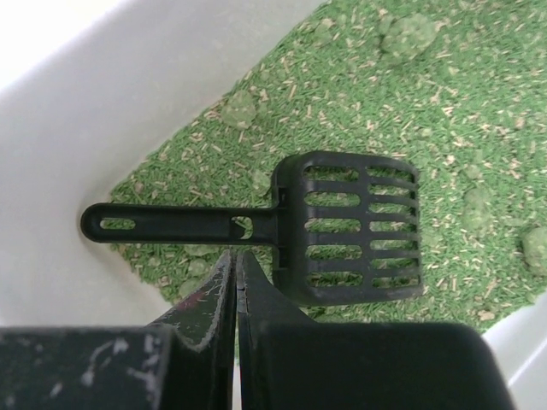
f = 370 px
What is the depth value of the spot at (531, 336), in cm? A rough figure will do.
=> 27
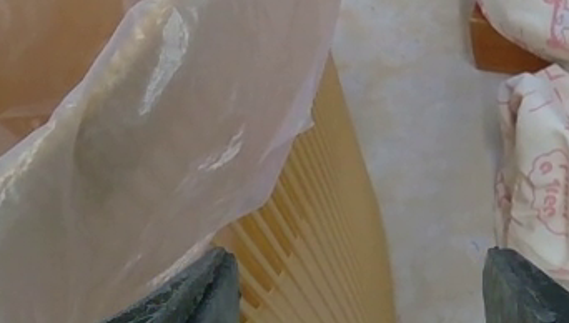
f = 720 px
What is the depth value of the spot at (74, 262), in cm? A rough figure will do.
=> 13
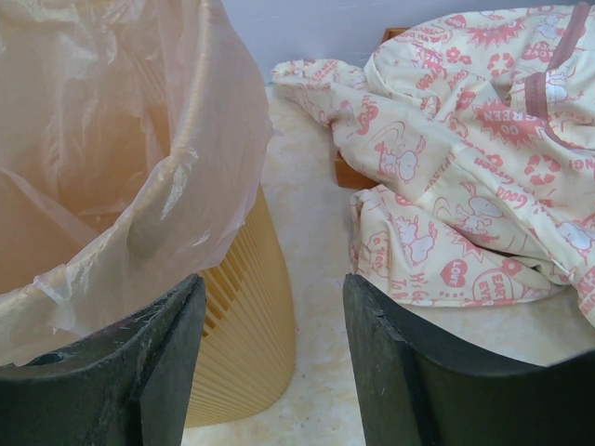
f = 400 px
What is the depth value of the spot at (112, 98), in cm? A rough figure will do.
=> 30
